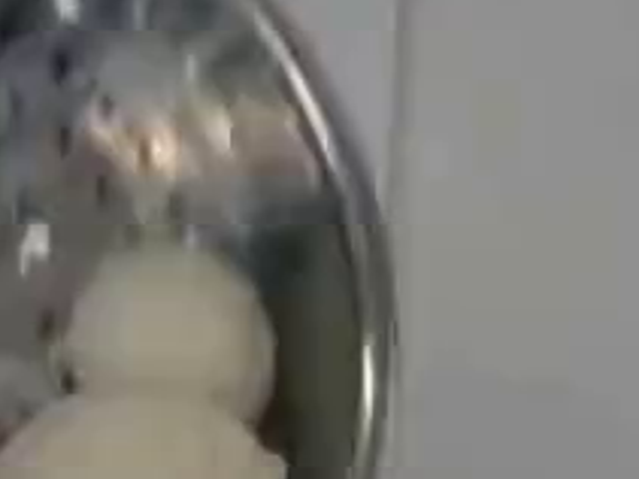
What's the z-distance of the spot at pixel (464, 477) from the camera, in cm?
Somewhere near 60.4 cm.
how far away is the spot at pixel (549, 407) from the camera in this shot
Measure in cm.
Depth: 65.3 cm.
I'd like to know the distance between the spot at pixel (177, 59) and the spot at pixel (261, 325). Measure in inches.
Somewhere around 4.0 in.
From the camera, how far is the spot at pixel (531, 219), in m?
It's 0.695 m away.
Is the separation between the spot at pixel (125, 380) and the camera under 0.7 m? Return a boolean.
true
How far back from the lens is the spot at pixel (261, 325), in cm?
Estimated at 34.0 cm.
